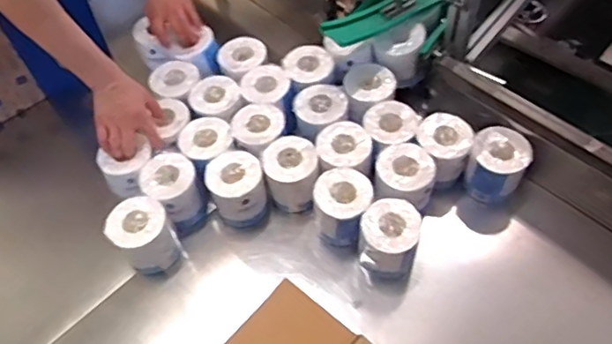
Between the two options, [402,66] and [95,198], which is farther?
[95,198]

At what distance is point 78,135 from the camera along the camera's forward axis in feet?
4.42

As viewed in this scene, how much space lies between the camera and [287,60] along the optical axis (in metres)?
1.15

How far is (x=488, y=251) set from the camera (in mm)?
1012

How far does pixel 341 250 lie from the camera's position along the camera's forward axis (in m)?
1.03

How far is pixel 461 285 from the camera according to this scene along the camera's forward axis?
100.2 centimetres

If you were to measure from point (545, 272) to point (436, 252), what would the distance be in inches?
7.89

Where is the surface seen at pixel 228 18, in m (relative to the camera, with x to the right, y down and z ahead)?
(-0.214, -0.428, 1.569)

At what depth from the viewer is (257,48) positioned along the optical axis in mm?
1171

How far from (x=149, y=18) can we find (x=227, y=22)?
0.39 metres

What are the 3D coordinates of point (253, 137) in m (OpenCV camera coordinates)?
(-0.097, -0.064, 1.042)

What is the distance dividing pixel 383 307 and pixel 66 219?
33.14 inches

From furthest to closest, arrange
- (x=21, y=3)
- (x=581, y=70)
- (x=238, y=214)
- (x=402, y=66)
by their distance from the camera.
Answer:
1. (x=581, y=70)
2. (x=402, y=66)
3. (x=238, y=214)
4. (x=21, y=3)

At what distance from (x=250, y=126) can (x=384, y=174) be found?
0.874ft

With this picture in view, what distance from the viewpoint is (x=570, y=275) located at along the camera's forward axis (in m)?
1.03

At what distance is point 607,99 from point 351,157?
1.79 metres

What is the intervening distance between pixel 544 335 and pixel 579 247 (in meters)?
0.20

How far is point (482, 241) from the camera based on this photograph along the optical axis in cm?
101.7

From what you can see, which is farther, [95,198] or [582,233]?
[95,198]

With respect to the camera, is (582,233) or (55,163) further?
(55,163)

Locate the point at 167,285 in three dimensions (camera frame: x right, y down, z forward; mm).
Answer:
(-252, 206, 1027)

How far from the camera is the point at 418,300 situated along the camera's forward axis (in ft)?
3.24

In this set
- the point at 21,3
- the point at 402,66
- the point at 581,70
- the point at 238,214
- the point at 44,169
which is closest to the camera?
the point at 21,3
